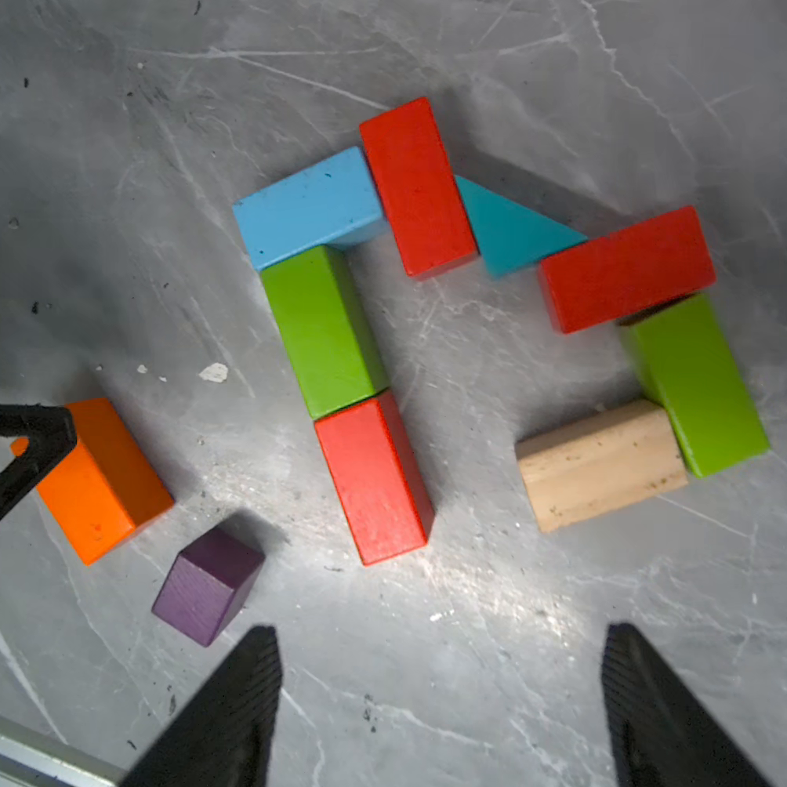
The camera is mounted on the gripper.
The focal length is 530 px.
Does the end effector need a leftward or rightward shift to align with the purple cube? left
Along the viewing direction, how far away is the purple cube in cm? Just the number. 22.2
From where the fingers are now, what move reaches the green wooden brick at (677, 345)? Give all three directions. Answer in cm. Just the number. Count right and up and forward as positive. [9.6, 0.4, 11.7]
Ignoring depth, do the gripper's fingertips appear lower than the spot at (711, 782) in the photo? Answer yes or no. no
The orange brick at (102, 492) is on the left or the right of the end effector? left
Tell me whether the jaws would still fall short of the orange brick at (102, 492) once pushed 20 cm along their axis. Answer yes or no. no
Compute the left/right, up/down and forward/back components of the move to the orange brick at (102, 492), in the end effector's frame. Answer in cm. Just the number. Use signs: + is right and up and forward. [-13.6, -6.0, 11.3]
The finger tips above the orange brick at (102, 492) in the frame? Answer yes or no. no
